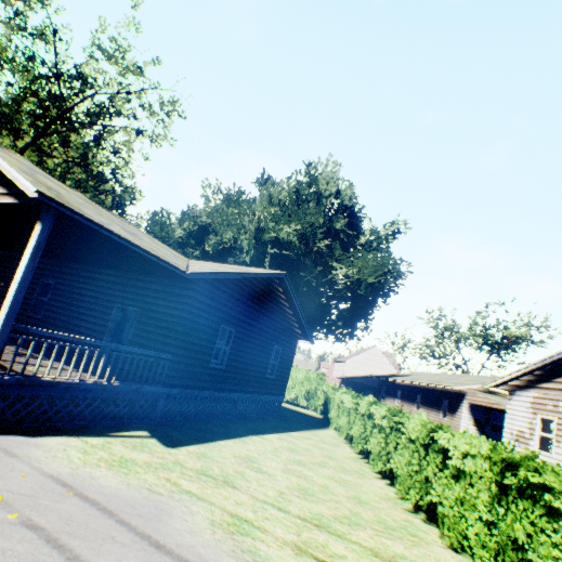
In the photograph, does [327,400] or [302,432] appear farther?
[327,400]

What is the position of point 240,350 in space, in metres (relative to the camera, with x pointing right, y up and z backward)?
(-1.70, -2.91, -14.24)

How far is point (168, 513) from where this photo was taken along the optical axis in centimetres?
513

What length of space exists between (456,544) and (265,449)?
5595 millimetres

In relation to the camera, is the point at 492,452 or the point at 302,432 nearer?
the point at 492,452

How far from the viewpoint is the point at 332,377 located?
247 ft

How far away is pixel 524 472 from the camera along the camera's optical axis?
5.30 m

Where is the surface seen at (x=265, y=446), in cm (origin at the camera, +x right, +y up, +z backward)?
(-52, -546, -1113)

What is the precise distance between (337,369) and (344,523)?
6870 centimetres

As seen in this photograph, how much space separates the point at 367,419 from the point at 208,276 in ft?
28.7

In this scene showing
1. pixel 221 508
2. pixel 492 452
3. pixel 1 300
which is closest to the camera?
pixel 221 508

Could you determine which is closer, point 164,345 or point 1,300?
point 164,345

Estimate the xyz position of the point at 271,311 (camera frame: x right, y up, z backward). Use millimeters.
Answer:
(-497, -1471, -16337)

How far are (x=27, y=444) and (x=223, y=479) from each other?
12.7 feet

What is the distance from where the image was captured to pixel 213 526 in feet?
16.8

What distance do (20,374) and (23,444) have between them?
136 centimetres

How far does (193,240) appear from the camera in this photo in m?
38.7

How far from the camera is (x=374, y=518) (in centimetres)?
744

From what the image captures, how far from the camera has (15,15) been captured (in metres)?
20.9

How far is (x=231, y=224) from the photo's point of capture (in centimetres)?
4099

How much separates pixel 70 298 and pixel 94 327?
2.06m

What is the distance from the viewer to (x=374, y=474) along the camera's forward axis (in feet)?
37.5

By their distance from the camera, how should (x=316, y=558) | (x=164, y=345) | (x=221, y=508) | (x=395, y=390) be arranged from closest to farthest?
1. (x=316, y=558)
2. (x=221, y=508)
3. (x=164, y=345)
4. (x=395, y=390)
